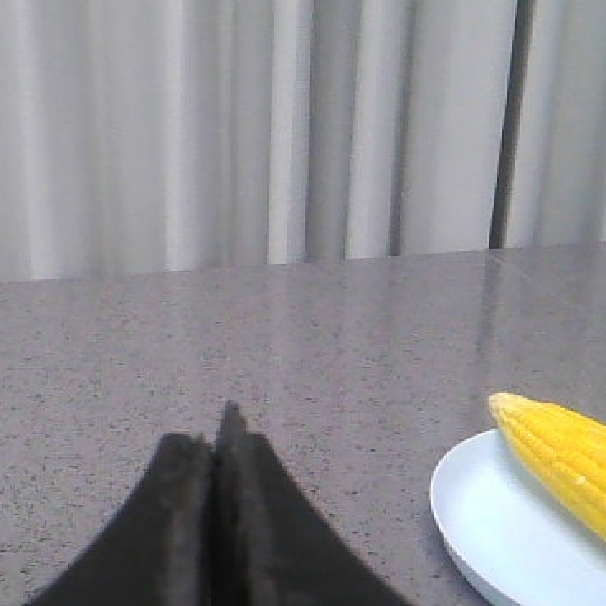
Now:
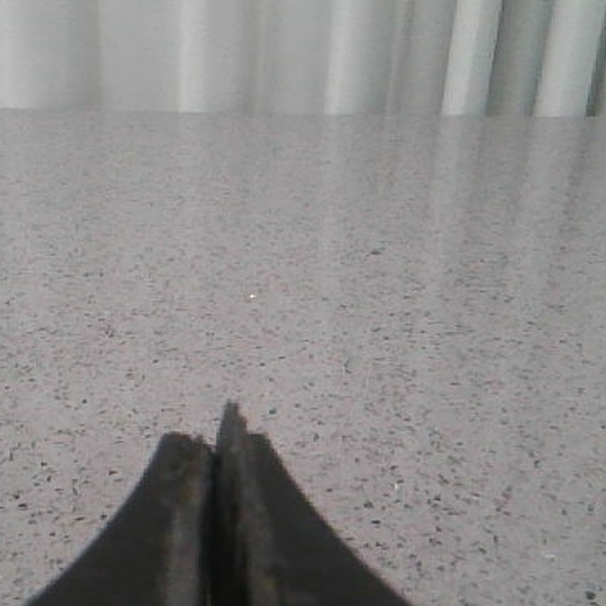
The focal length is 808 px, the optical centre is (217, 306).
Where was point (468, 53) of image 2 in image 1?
[284, 210]
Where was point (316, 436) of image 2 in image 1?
out of view
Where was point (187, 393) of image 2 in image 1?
out of view
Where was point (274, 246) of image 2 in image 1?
[124, 444]
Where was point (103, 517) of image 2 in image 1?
out of view
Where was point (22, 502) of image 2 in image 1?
out of view
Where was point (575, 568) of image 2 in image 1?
out of view
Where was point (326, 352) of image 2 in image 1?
hidden
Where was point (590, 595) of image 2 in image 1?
out of view
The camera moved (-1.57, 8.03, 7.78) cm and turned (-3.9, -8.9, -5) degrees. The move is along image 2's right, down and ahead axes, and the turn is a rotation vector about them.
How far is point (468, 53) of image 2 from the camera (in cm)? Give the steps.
Match in image 1: (284, 210)
Lens distortion: small
Without the rotation = (284, 210) rotated by (3.9, 8.9, 5) degrees = (425, 162)
Disparity in y = 162 - 53 = 109 px
Pixels from centre = 162 - 306 = -144 px
Depth = (focal length · move down - pixels from centre · move ahead) / disparity = (808 · 8.03 - (-144) · 7.78) / 109 = (6488.24 - (-1120.32)) / 109 = 7608.56 / 109 = 69.8 cm
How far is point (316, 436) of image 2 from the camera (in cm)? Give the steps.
Match in image 1: out of view, so can't triangulate
Depth by eye ≈ 26.6 cm
